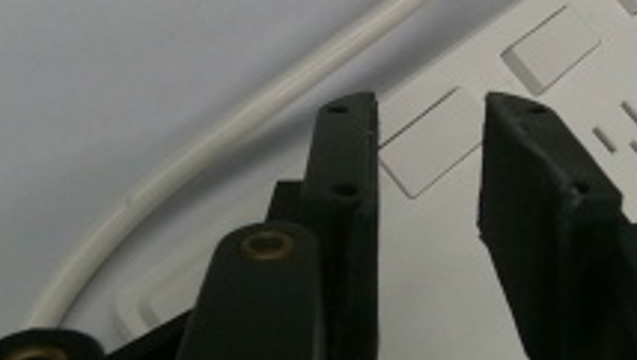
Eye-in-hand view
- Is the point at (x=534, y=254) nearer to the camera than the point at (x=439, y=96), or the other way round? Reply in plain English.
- Depth-wise, of the point at (x=439, y=96) and the point at (x=534, y=254), the nearer is the point at (x=534, y=254).
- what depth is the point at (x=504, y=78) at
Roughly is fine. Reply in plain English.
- The range from the camera to the point at (x=504, y=78) is 155 mm.
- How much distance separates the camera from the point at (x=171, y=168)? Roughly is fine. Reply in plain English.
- From the viewpoint of this photo, the point at (x=171, y=168) is 149 mm away.
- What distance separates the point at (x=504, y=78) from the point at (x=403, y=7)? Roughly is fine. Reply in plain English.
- Taking depth into account, the point at (x=504, y=78) and the point at (x=403, y=7) are 31 mm apart.
